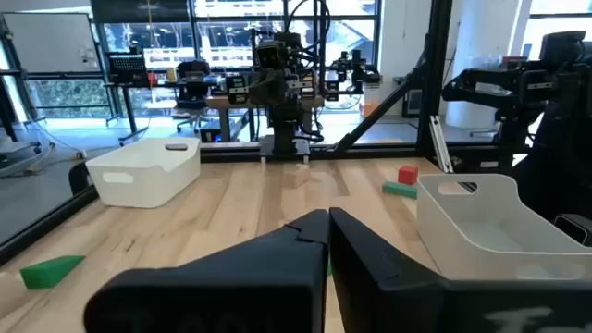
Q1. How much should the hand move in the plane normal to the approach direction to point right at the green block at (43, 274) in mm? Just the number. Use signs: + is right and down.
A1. (-309, 178)

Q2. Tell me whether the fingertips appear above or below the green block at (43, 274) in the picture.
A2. above

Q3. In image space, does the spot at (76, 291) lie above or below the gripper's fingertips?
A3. below

